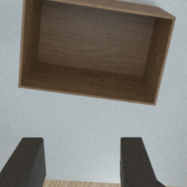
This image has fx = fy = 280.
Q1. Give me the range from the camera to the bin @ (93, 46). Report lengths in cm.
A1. 35.9 centimeters

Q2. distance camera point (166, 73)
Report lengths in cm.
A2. 37.5 centimeters

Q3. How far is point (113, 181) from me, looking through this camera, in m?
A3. 0.450 meters

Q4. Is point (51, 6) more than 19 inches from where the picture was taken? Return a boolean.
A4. False

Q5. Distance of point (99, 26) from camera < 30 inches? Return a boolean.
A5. True

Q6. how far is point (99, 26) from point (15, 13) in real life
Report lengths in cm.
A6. 10.6 centimeters

